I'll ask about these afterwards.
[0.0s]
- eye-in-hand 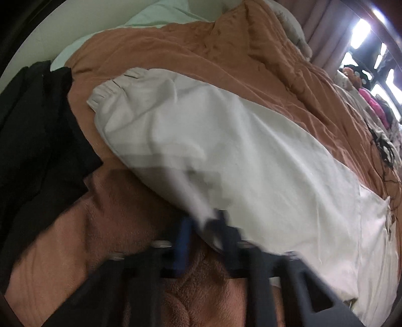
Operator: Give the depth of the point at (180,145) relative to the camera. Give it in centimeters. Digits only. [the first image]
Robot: 13.7
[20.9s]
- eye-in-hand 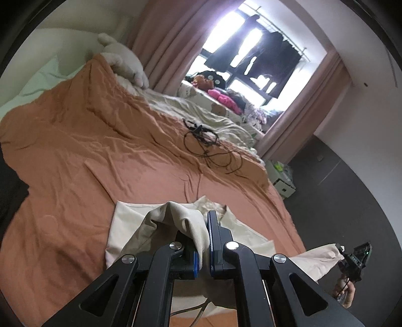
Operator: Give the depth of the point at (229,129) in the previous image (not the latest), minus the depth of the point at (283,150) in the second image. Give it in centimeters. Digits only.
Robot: -163.8
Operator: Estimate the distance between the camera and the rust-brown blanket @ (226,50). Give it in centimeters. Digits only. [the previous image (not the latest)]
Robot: 34.0
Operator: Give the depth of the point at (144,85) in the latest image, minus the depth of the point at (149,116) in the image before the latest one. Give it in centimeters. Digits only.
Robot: 83.2
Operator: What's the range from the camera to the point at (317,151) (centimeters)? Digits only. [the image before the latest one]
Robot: 20.8
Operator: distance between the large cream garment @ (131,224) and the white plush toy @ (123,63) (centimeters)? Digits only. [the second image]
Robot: 85.9
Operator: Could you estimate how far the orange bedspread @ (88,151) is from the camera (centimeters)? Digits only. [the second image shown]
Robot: 43.7
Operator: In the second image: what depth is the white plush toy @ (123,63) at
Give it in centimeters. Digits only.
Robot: 63.1
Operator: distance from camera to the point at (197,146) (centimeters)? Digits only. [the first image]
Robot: 14.4
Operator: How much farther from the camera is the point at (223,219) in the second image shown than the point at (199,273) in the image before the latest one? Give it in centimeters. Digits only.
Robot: 47.2
